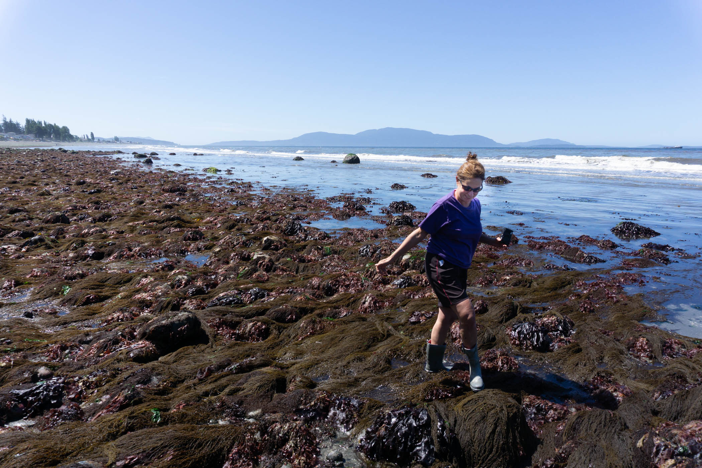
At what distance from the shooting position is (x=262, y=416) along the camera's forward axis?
3.08 m

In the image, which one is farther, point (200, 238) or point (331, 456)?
point (200, 238)

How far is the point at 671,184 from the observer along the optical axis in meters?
21.4

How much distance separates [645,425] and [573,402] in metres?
0.55

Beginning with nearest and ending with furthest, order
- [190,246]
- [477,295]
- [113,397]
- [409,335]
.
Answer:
1. [113,397]
2. [409,335]
3. [477,295]
4. [190,246]

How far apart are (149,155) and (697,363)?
64281mm

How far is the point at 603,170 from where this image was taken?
32.9m

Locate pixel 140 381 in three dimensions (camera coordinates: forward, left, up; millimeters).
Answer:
(3461, 2149, -1509)

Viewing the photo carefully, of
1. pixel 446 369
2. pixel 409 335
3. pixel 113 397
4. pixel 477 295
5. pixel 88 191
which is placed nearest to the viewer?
pixel 113 397

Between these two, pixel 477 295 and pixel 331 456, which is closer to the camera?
pixel 331 456

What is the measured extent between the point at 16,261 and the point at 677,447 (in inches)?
403

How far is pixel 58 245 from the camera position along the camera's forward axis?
838 cm

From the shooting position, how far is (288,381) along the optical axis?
3615 mm

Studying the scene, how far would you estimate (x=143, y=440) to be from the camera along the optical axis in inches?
103

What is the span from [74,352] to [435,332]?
427 centimetres

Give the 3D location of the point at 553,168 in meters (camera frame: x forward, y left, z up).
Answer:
(35.94, -21.46, 6.91)

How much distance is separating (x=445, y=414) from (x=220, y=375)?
92.8 inches

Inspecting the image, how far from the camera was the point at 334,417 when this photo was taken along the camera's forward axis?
3098 millimetres

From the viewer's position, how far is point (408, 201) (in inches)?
615

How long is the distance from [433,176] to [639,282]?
2162 cm

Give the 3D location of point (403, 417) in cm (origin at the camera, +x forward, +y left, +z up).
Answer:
(287, -45, -155)

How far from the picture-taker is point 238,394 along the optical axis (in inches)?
131
